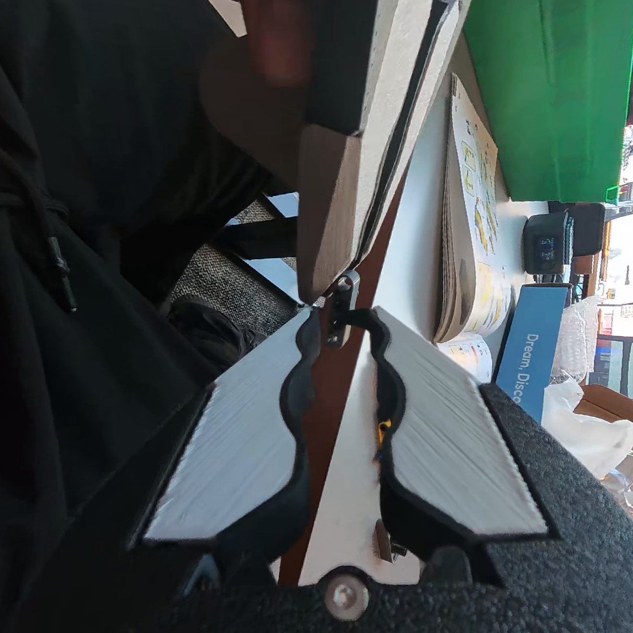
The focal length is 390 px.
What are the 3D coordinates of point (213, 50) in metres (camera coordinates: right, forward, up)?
(-0.027, 0.117, 0.072)

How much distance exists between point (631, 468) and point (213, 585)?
421mm

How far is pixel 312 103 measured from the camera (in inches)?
3.83

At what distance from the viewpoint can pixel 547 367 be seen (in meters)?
0.40

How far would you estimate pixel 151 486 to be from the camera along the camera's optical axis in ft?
0.23

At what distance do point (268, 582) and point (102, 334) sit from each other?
0.592 feet

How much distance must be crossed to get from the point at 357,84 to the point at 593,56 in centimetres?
28.4

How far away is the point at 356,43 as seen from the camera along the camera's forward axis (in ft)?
0.28

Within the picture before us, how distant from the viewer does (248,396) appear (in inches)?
3.66

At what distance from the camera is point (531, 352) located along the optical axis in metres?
0.42

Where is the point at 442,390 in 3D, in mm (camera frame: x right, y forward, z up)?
(31, 91, -19)

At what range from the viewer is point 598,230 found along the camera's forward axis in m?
0.51

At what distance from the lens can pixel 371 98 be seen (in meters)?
0.09

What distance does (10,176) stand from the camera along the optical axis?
0.17 meters

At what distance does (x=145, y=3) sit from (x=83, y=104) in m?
0.07

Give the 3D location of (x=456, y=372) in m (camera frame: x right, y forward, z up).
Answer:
(0.037, 0.097, -0.015)
